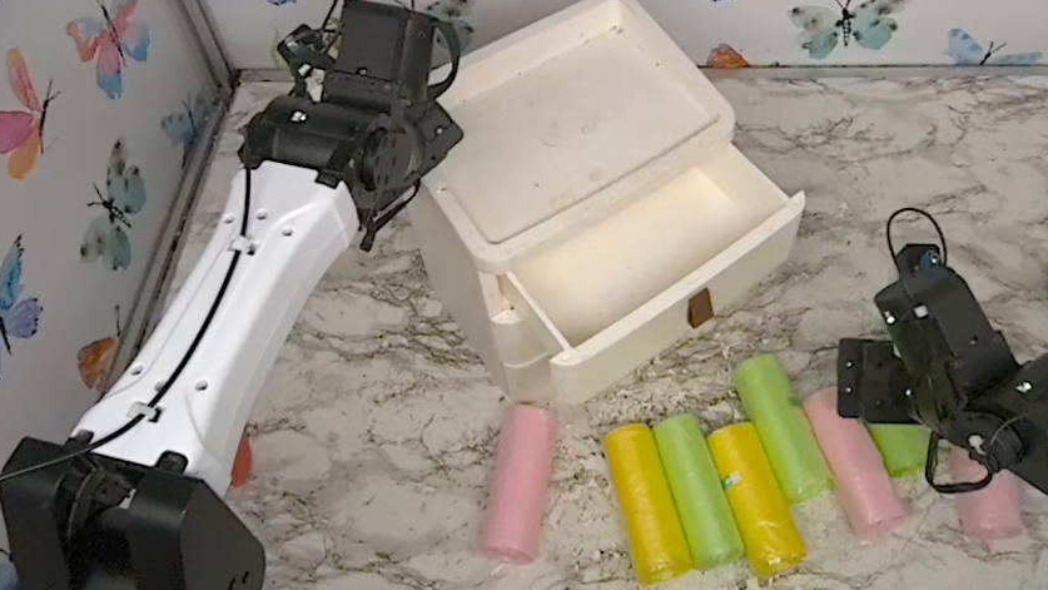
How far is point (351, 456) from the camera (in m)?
0.910
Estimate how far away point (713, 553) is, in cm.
81.9
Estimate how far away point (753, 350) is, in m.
0.982
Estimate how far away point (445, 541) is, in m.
0.858
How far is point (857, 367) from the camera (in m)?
0.795
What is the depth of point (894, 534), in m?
0.861
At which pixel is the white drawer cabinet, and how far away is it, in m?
(592, 184), 0.812 m
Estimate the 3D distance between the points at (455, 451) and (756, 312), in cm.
34.2
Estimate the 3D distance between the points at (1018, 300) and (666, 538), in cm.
47.1
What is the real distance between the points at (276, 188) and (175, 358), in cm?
10.9
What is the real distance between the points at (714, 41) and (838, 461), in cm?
57.6
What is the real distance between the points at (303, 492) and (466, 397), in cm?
17.2
